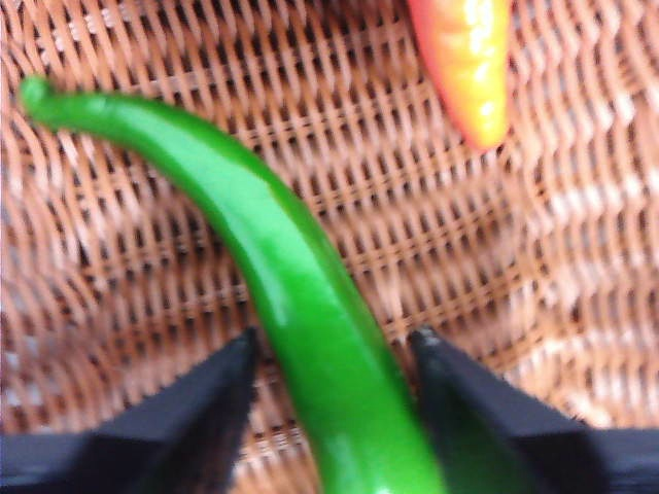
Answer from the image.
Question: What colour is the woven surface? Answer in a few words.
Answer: Light brown.

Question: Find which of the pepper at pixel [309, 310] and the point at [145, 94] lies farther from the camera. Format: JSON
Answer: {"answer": "point at [145, 94]"}

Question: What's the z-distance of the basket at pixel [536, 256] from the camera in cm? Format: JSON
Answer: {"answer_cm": 14.6}

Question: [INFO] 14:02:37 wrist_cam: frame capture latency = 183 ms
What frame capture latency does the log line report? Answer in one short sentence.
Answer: The frame capture latency is 183 ms.

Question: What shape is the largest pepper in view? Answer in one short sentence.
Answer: It is long and curved, narrowing to a thin tip.

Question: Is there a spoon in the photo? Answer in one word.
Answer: No

